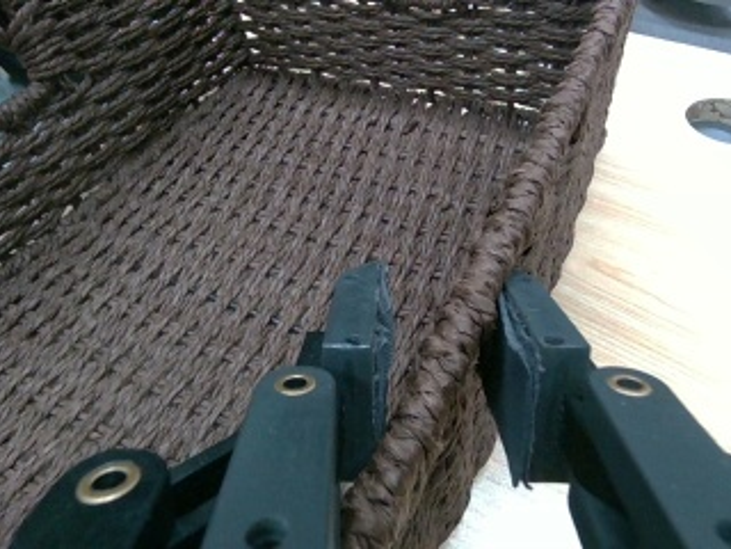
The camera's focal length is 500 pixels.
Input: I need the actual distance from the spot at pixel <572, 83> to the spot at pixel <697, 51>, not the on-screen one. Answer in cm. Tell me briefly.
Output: Roughly 29.1 cm.
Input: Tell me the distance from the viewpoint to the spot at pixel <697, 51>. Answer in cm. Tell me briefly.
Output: 34.4 cm or so.
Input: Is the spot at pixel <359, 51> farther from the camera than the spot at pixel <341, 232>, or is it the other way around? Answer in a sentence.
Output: I'd go with the spot at pixel <359, 51>.
